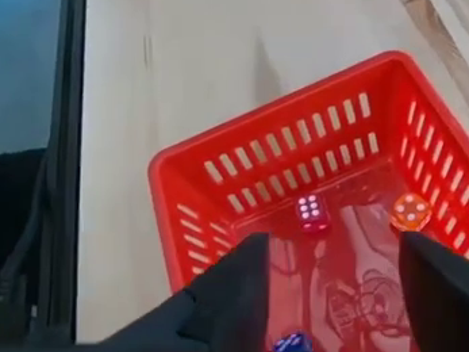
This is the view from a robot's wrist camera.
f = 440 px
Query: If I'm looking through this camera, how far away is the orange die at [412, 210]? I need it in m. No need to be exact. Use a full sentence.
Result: The orange die at [412, 210] is at a depth of 0.19 meters.
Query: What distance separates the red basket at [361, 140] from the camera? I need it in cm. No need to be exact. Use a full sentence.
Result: The red basket at [361, 140] has a depth from the camera of 20 centimeters.
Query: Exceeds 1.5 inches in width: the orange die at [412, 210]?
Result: no
